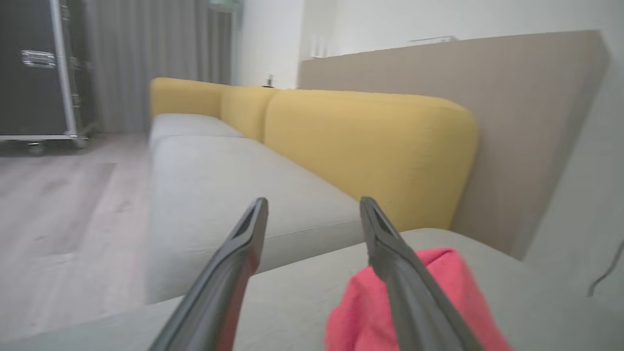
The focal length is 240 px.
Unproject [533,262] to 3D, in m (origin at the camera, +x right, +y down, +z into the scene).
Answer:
(0.718, 0.249, 0.746)

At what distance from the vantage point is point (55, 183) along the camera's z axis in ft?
4.258

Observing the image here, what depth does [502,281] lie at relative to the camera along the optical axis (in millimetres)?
392

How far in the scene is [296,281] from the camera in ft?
1.117

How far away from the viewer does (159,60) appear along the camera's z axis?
8.975 feet

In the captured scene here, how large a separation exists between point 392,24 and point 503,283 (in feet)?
4.722

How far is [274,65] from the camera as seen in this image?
204.5 centimetres

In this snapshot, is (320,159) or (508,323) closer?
(508,323)

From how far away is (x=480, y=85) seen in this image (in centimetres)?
76.2

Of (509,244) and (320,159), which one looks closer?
(509,244)

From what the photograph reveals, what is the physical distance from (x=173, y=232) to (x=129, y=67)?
10.306 feet

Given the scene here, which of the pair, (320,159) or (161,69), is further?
(161,69)

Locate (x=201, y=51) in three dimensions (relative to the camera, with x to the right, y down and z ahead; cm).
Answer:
(-139.3, -169.3, 294.0)

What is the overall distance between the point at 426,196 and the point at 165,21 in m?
3.415

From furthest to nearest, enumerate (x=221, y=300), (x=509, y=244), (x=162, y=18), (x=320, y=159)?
(x=162, y=18) > (x=320, y=159) > (x=509, y=244) > (x=221, y=300)

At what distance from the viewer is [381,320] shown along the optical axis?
177 mm

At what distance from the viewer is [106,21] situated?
7.804ft

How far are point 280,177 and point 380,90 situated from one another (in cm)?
67.3

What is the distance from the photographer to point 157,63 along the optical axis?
2736 mm

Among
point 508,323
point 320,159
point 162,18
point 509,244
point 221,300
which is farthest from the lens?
point 162,18

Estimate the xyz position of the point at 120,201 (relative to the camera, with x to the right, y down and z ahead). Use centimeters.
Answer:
(-100.7, 8.1, 121.8)

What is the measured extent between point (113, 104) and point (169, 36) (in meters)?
1.014

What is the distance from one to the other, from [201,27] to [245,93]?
6.251 ft
